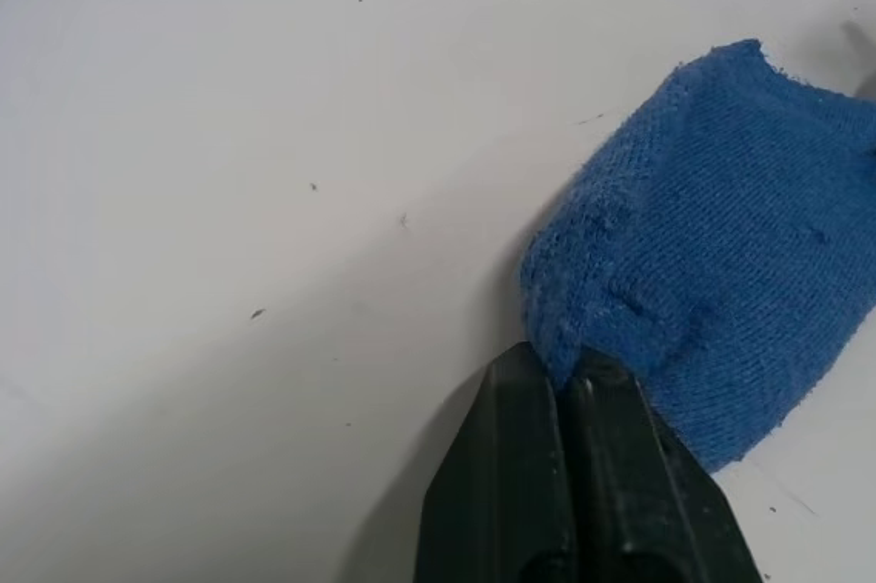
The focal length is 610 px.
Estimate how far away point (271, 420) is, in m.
0.084
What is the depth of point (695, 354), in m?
0.105
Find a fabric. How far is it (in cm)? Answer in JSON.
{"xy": [716, 253], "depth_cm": 11.8}
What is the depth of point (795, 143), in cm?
15.0
